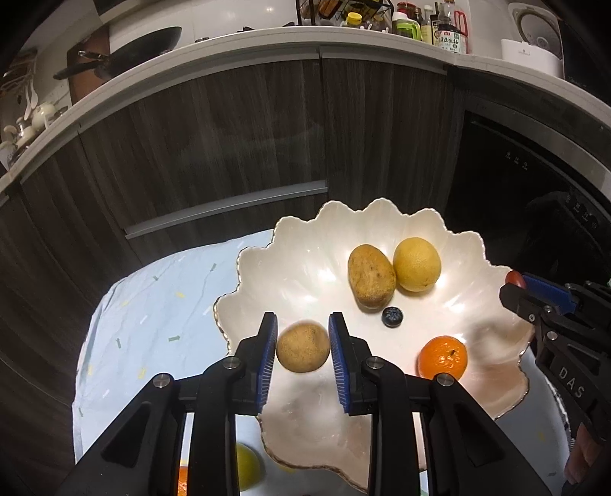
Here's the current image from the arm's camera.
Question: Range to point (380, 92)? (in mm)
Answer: 422

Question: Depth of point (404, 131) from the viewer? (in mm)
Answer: 501

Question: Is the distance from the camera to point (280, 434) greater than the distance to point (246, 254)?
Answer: no

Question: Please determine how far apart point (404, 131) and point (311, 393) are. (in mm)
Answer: 610

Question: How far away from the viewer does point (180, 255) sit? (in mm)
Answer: 329

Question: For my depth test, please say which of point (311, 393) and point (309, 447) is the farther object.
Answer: point (311, 393)

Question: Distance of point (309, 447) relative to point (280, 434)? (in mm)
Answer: 22

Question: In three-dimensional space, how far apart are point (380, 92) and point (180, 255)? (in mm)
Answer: 542

